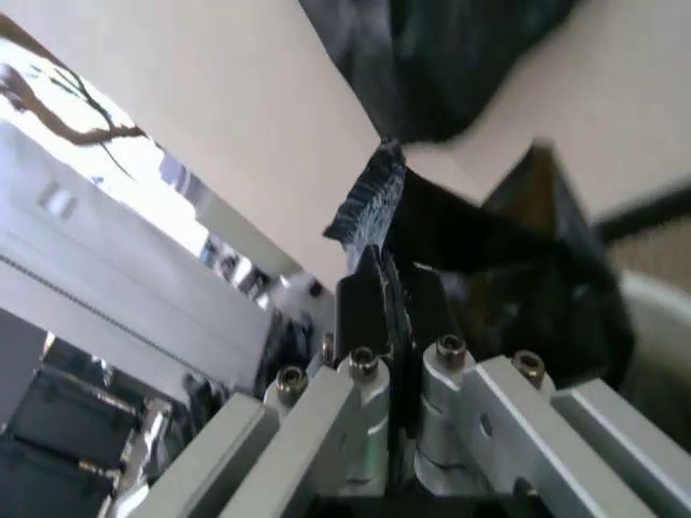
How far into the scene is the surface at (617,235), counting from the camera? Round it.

56 centimetres.

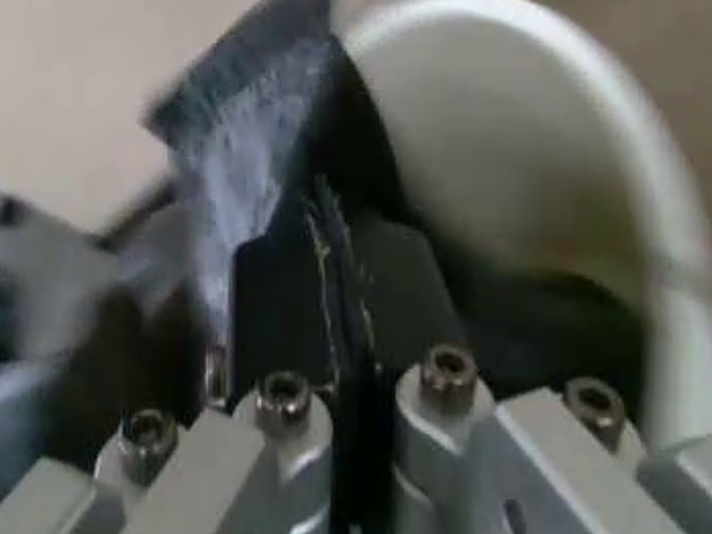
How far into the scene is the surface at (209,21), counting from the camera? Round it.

65 centimetres.

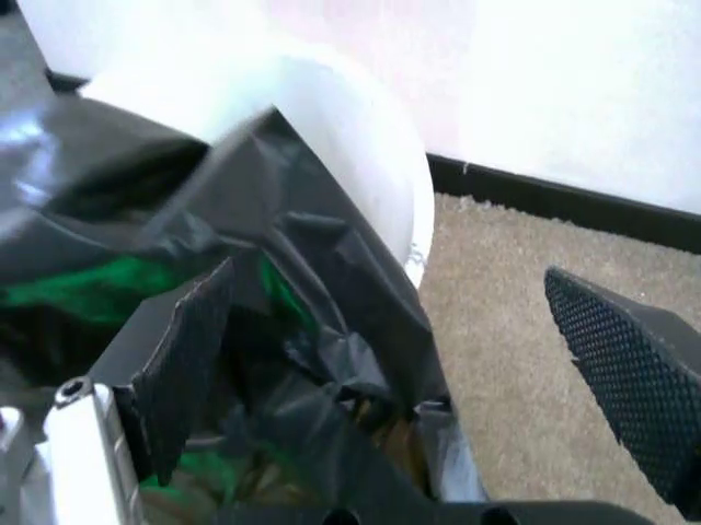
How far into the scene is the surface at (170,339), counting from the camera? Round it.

8 centimetres.

